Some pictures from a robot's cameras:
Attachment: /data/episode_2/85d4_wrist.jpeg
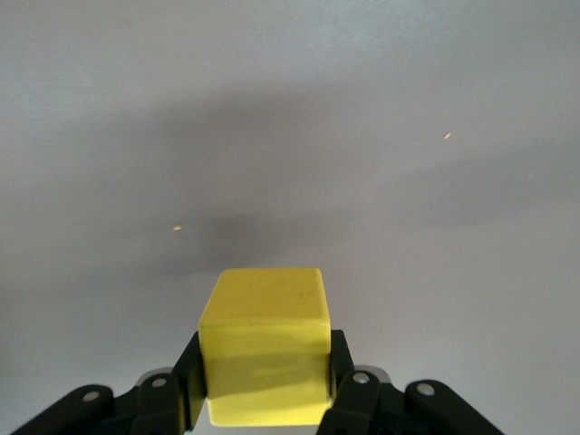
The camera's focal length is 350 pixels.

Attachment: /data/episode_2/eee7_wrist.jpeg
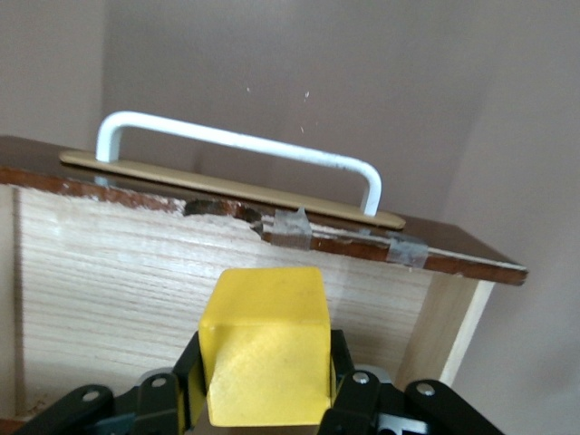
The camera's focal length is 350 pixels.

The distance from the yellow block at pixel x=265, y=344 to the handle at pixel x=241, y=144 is 109 mm.
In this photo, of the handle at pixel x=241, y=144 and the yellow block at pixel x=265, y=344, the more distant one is the handle.
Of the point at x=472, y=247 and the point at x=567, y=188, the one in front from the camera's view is the point at x=472, y=247.
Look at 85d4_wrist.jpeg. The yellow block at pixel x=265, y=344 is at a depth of 136 mm.
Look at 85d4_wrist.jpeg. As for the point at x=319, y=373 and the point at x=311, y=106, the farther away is the point at x=311, y=106.
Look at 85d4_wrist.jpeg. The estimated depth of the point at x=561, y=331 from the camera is 358 mm.
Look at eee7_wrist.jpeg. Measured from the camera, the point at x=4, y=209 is 230 mm away.
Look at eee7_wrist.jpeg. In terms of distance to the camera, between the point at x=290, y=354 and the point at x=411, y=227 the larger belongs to the point at x=411, y=227.
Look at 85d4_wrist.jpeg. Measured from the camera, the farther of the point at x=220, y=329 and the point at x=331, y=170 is the point at x=331, y=170.
